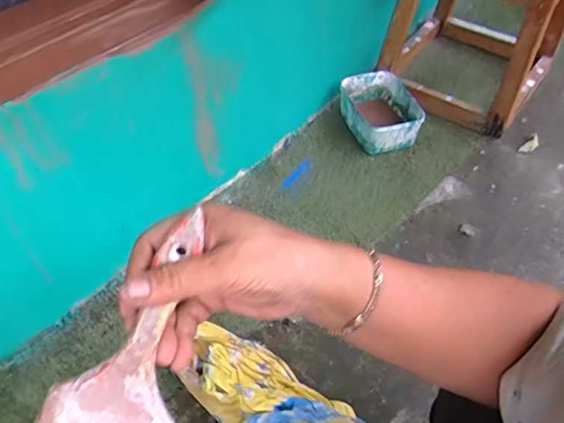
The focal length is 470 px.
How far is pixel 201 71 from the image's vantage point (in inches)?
31.47

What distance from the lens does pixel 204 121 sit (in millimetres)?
873

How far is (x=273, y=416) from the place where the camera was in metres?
0.661

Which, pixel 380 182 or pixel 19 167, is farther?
pixel 380 182

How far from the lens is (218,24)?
0.771 m

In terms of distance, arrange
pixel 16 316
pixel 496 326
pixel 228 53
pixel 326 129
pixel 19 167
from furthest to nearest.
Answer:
pixel 326 129
pixel 228 53
pixel 16 316
pixel 19 167
pixel 496 326

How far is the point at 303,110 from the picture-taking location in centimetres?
115.6

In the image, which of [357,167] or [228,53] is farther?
[357,167]

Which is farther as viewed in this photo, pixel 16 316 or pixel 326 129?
pixel 326 129

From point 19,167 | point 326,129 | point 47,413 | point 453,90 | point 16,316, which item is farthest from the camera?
point 453,90

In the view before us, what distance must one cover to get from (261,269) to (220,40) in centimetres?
62.7

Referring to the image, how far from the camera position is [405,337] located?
0.319 meters

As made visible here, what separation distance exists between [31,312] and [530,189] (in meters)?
1.031

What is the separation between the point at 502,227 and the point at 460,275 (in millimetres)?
722

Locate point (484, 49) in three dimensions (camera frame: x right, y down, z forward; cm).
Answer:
(62.7, -50.4, 146.1)

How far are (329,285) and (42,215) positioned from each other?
1.770 feet

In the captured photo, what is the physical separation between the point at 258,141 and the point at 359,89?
331mm

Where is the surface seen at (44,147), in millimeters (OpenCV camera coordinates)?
(-322, -86, 639)

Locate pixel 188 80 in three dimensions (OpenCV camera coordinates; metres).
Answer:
(-0.156, -0.219, 0.786)

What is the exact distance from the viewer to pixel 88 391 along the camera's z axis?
0.272 meters

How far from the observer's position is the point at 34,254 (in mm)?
707

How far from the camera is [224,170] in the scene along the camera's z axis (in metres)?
0.981

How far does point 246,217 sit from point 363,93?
3.333ft
